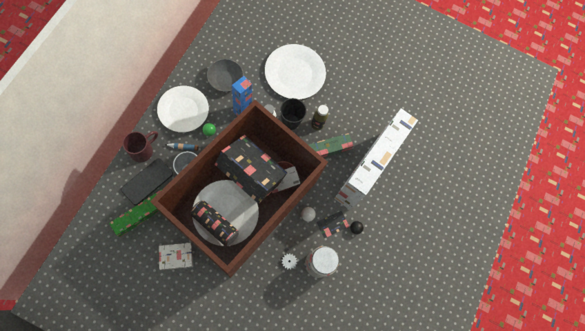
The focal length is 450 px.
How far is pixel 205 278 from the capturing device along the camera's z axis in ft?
4.173

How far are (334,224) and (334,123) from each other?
0.331 m

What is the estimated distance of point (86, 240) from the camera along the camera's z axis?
1.270 m

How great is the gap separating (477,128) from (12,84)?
4.379 ft

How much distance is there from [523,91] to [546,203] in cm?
80.1

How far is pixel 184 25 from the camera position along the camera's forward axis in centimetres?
165.2

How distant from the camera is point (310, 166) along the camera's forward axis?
1261mm

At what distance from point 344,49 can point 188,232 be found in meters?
0.838

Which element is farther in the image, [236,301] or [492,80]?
[492,80]

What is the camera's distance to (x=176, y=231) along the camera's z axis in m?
1.302

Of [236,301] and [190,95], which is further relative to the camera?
[190,95]

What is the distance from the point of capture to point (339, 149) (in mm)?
1385

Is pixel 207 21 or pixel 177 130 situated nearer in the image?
pixel 177 130

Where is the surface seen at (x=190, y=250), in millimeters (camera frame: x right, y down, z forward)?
(-289, 240, 1264)

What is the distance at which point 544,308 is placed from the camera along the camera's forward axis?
6.438 feet

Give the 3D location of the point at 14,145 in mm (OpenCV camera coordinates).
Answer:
(-664, -47, 1073)

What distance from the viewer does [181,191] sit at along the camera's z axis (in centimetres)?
121.2
